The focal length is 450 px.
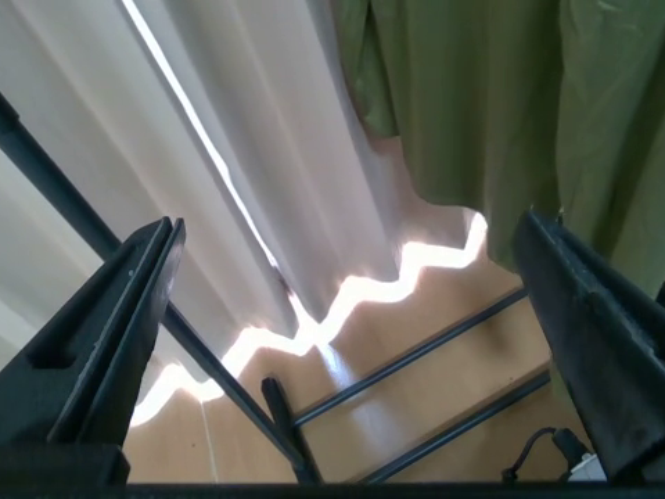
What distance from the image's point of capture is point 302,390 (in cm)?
88.5

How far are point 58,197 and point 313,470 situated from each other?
2.123ft

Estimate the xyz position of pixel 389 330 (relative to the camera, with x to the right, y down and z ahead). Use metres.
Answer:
(0.115, 0.165, 0.922)

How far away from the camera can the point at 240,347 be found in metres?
0.89

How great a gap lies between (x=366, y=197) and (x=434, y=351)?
346mm

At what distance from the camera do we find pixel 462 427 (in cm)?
77.9

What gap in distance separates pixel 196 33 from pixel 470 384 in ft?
2.33

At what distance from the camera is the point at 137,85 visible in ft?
1.63

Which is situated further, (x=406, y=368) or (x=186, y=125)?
(x=406, y=368)

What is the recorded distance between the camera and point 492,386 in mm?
813

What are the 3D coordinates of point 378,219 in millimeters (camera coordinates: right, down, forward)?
(78, -51, 776)

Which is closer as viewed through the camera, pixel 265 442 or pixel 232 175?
pixel 232 175

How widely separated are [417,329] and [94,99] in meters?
0.69

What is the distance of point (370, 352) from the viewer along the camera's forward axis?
0.90 m

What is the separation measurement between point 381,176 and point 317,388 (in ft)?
1.41

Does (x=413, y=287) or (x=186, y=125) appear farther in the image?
(x=413, y=287)

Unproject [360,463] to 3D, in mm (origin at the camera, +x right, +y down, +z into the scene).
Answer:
(48, 371, 778)

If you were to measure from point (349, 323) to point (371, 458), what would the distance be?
27.0 cm

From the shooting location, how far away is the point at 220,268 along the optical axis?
716mm

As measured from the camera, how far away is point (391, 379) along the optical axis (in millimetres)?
861

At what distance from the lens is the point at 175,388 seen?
941 mm
